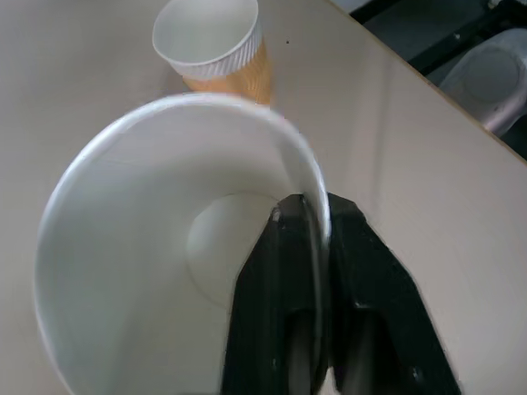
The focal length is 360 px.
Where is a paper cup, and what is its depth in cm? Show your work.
Pixel: (208, 29)
Edges: (162, 57), (262, 37)
Size in pixels = √((262 − 162)² + (57 − 37)²) = 102 px
Actual size ≈ 6.4 cm
Depth = focal length × actual size / size in pixels = 360 × 6.4 / 102 = 22.6 cm
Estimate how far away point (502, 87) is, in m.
0.390
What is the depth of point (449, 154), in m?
0.243
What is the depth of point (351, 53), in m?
0.290
